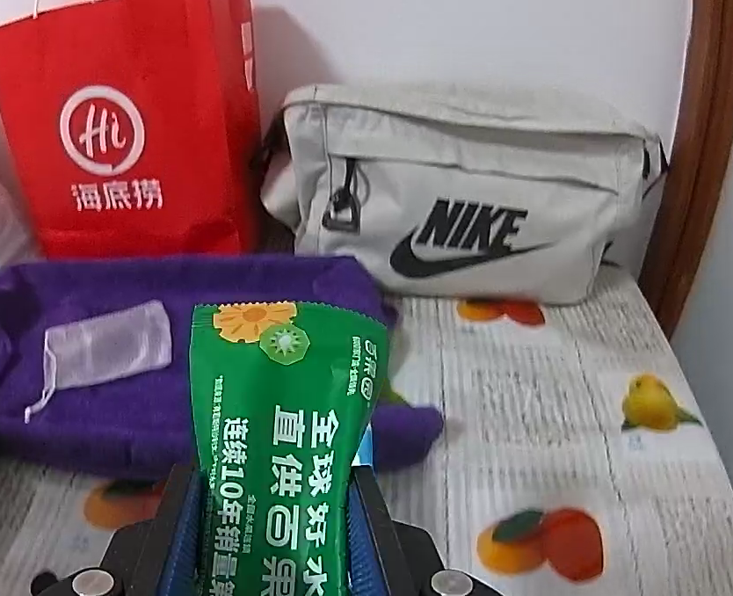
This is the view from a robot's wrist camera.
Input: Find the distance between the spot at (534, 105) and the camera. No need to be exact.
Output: The spot at (534, 105) sits about 463 mm away.
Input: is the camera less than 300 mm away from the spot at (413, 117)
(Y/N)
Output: N
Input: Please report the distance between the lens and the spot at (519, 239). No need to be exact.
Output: It's 453 mm away.
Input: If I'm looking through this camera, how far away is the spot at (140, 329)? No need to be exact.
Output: Somewhere near 418 mm.
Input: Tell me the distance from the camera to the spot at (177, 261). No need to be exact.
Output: The spot at (177, 261) sits about 464 mm away.
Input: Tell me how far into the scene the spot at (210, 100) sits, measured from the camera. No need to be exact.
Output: The depth is 411 mm.
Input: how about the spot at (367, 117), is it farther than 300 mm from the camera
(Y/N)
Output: Y
